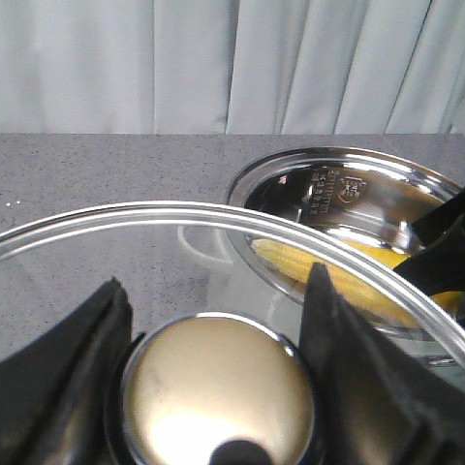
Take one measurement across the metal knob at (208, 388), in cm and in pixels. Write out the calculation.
True size ~ 4.0 cm
Opposite edges: (117, 388), (313, 388)
Size in pixels = 313 - 117 = 196 px
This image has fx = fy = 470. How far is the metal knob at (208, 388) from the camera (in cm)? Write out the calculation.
Depth = focal length * true size / size in pixels = 470 * 4.0 / 196 = 9.6 cm
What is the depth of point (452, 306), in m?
0.381
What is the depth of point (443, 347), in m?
0.173
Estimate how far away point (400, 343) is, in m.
0.192
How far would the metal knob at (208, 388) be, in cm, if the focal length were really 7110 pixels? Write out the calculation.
Depth = focal length * true size / size in pixels = 7110 * 4.0 / 196 = 145.1 cm
